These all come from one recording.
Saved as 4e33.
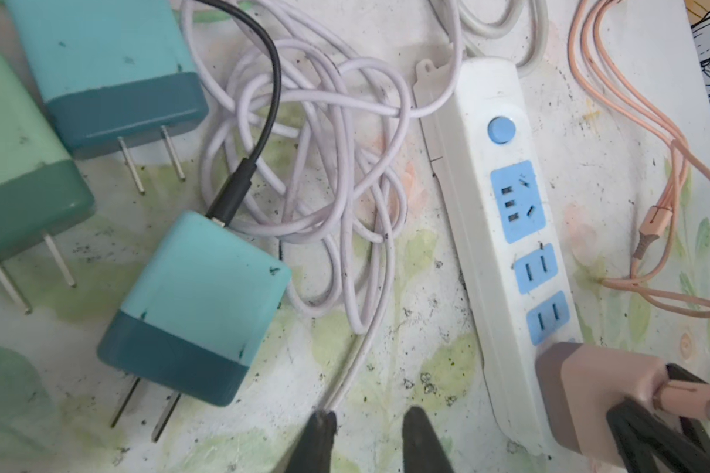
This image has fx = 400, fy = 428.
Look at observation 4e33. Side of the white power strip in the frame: right.
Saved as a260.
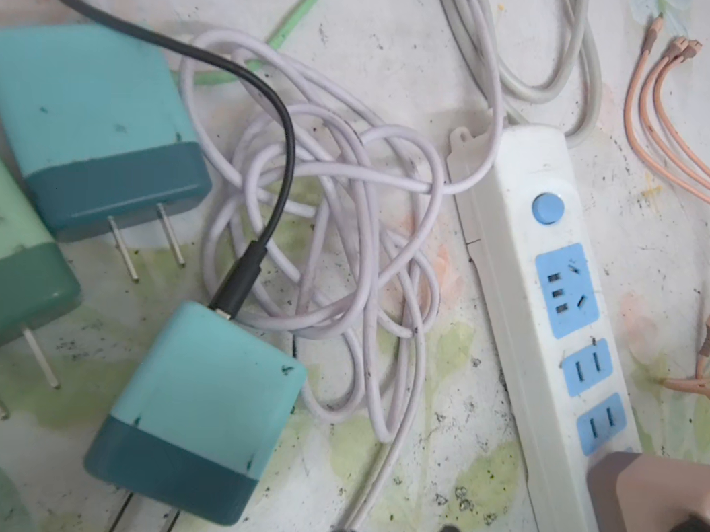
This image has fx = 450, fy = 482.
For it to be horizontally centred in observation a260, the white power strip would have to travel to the left.
